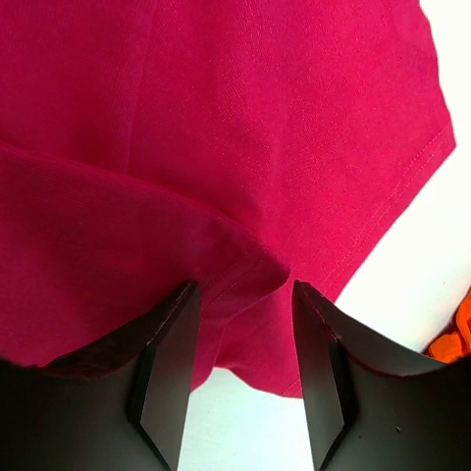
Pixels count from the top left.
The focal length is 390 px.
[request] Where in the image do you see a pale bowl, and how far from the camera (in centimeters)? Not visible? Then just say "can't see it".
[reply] can't see it
[request] Can you see the hem? Return a boolean.
[reply] True
